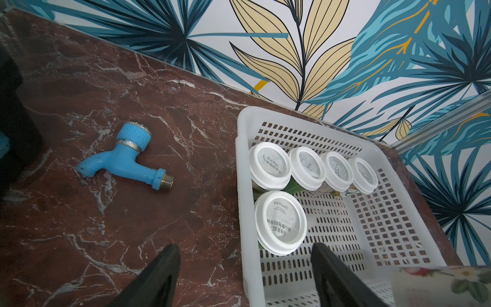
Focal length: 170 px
Q1. Compute the lateral displacement of the small blue tap fitting from the center of the fingertips.
(A) left: 165 millimetres (B) right: 165 millimetres
A1. A

Q2. The pale perforated basket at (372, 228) on the left side of the tool?
(A) No (B) Yes
A2. A

Q3. Would the small blue tap fitting remain out ahead of the end effector after it moves 63 millimetres forward?
(A) No (B) Yes
A3. B

Q4. How deep is the pale perforated basket relative to the fingertips, in the gripper's pointing direction?
(A) 185 millimetres (B) 396 millimetres
A4. A

